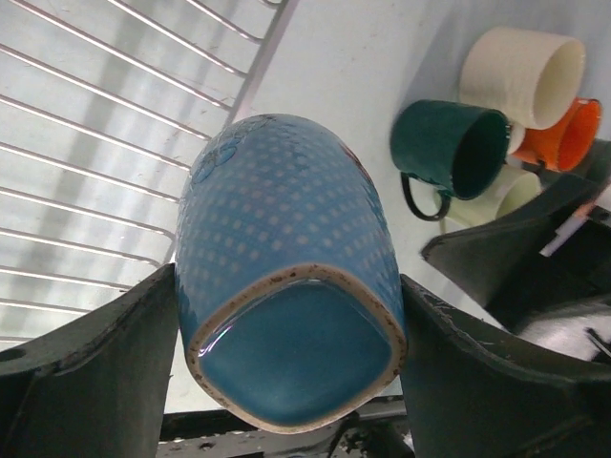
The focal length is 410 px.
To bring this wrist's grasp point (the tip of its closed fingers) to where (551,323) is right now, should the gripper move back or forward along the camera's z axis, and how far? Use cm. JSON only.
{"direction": "forward", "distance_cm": 2.5}

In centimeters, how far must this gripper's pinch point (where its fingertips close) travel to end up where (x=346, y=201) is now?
4.7

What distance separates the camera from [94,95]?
0.865ft

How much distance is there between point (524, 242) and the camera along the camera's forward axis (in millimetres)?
246

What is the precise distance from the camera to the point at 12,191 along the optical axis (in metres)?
0.257

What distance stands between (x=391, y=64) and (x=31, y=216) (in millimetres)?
332

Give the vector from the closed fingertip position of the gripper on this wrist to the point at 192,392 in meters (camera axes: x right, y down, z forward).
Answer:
(-0.112, 0.152, 0.272)

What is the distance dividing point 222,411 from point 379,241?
421 mm

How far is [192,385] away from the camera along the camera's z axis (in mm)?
418

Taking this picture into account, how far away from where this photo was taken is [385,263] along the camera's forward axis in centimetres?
11.0

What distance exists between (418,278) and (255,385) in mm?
500

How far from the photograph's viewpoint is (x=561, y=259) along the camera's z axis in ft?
0.822

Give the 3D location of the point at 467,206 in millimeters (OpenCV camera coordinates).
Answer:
(185, -26, 472)

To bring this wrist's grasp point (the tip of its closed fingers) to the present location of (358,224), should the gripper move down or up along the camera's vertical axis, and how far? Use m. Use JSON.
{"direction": "up", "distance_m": 0.019}

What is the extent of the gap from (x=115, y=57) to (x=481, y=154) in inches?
13.88

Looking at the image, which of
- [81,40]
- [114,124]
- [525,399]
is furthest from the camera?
[114,124]

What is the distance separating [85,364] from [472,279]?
219 millimetres

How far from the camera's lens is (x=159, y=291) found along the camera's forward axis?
0.116m

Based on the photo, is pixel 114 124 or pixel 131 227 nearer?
pixel 114 124

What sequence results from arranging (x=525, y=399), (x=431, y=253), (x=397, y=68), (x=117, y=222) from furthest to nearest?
(x=397, y=68) → (x=117, y=222) → (x=431, y=253) → (x=525, y=399)

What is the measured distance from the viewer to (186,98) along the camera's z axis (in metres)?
0.299

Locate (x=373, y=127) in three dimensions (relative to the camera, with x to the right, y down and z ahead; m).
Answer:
(0.069, -0.102, 0.416)

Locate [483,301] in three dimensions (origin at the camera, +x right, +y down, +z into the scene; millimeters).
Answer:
(112, 46, 259)

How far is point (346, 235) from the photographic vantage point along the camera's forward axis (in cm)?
10.4

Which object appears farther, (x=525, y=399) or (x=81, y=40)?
(x=81, y=40)

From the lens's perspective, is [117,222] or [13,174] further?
[117,222]

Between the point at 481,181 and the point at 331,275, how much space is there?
1.242ft
